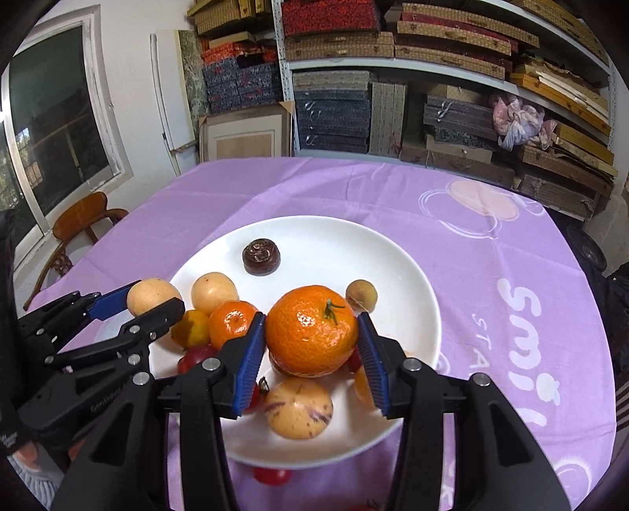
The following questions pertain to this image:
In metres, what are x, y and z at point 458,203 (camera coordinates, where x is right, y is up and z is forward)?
(0.261, 0.098, 0.362)

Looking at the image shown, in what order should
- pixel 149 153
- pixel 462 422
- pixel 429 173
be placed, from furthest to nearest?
pixel 149 153, pixel 429 173, pixel 462 422

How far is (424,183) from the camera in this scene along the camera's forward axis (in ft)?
1.385

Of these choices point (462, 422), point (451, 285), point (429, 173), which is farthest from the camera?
point (429, 173)

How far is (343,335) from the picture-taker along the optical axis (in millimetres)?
104

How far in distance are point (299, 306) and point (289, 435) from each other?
3.69 inches

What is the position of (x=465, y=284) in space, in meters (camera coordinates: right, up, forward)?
(0.177, -0.029, 0.234)

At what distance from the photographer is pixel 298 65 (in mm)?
936

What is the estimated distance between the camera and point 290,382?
0.143 m

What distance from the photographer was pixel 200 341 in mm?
176

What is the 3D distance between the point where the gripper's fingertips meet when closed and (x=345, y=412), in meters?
0.082

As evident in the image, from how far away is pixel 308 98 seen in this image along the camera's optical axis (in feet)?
3.495

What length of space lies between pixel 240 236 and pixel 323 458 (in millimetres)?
243

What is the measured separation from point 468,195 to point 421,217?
0.511 ft

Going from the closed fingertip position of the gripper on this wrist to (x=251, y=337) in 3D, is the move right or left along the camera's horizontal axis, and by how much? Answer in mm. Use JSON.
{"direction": "left", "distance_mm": 26}

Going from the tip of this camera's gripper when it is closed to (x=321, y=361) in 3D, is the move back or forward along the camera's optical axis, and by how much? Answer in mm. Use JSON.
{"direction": "back", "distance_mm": 29}

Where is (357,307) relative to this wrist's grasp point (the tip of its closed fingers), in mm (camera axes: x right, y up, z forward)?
(40, -5, 76)

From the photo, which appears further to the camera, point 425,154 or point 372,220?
point 425,154

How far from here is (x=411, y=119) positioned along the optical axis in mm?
1025

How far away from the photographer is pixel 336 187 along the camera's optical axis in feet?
1.386

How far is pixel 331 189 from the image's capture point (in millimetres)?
418

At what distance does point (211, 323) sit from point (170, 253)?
0.212 metres

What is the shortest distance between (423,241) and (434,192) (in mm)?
165

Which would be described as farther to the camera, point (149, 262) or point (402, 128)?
point (402, 128)

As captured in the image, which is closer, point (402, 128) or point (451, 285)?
point (451, 285)

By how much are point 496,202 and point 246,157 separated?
1251 millimetres

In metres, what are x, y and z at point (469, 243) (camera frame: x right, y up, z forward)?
(0.222, 0.022, 0.284)
